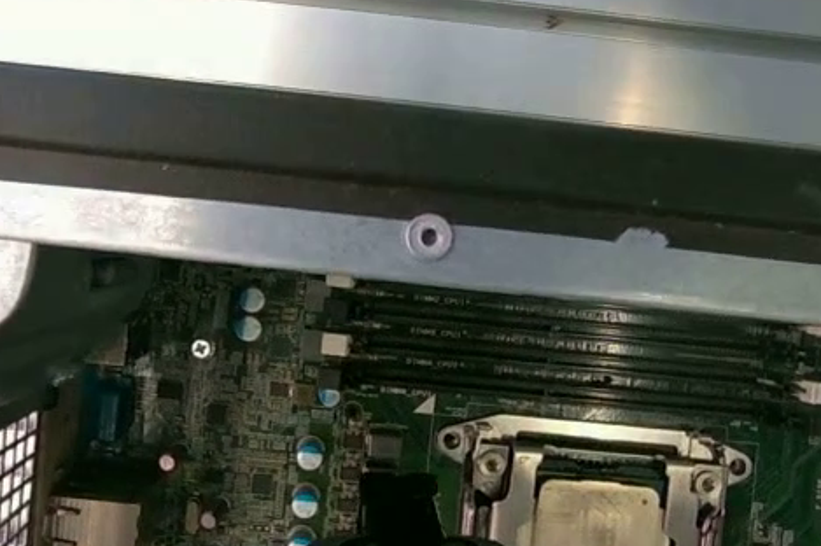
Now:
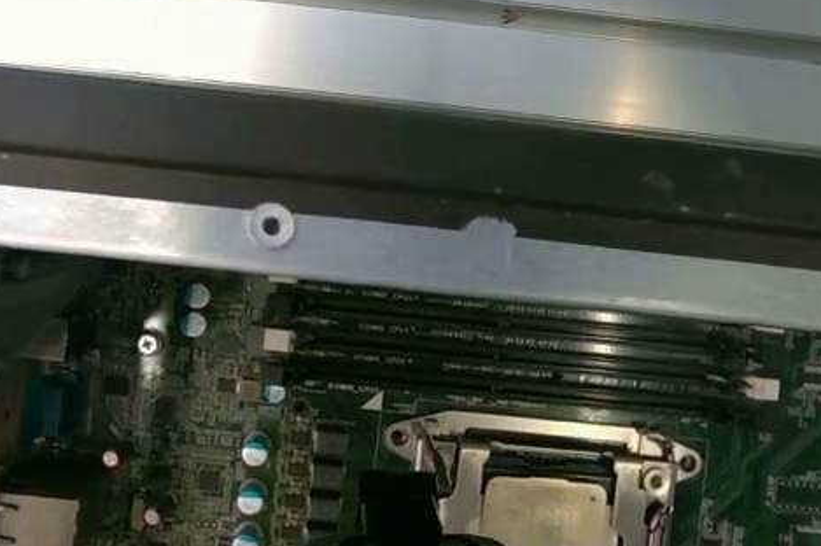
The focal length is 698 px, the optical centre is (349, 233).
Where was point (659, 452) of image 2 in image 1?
[709, 455]
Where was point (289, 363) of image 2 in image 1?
[344, 367]
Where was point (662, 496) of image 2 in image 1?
[714, 499]
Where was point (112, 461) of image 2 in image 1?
[169, 464]
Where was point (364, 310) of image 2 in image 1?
[416, 314]
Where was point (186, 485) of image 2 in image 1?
[239, 489]
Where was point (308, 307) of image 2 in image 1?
[364, 311]
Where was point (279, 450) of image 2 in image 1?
[331, 454]
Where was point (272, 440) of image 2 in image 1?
[325, 443]
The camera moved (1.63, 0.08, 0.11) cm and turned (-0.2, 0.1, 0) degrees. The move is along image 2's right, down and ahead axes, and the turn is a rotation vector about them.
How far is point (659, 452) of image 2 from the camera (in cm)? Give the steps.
Same point in image 1: (709, 455)
Lens distortion: small
With the camera's turn undone = (709, 455) rotated by (0.2, -0.1, 0) degrees = (707, 452)
Shift in x = 707 - 659 = 48 px
Pixels from centre = 707 - 349 = 358 px
Depth = (focal length * move right - pixels from centre * move ahead) / shift = (698 * 1.63 - 358 * 0.11) / 48 = (1137.74 - 39.38) / 48 = 1098.36 / 48 = 22.9 cm
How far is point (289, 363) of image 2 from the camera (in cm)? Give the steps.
Same point in image 1: (344, 367)
Lens distortion: small
With the camera's turn undone = (344, 367) rotated by (0.2, -0.1, 0) degrees = (343, 364)
Shift in x = 343 - 289 = 54 px
Pixels from centre = 343 - 349 = -6 px
Depth = (focal length * move right - pixels from centre * move ahead) / shift = (698 * 1.63 - (-6) * 0.11) / 54 = (1137.74 - (-0.66)) / 54 = 1138.4 / 54 = 21.1 cm
